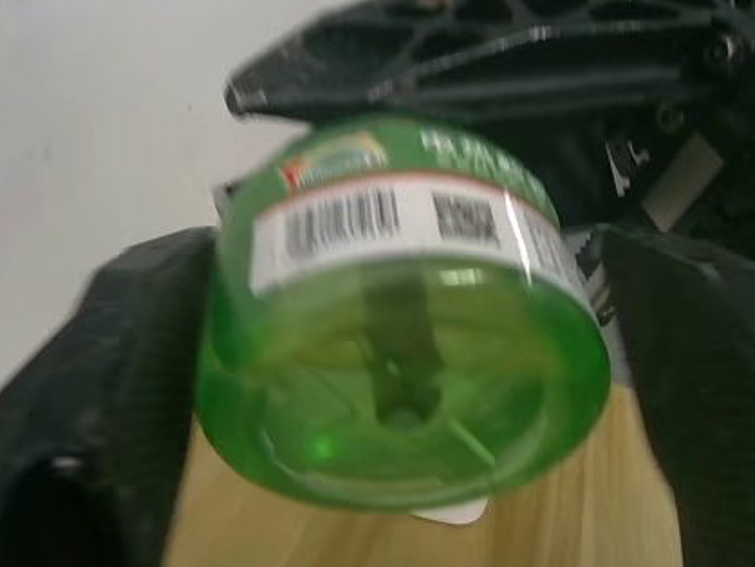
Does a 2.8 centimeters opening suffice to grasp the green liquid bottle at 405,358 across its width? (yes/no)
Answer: no
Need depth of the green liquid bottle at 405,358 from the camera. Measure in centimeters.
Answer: It's roughly 8.6 centimeters from the lens.
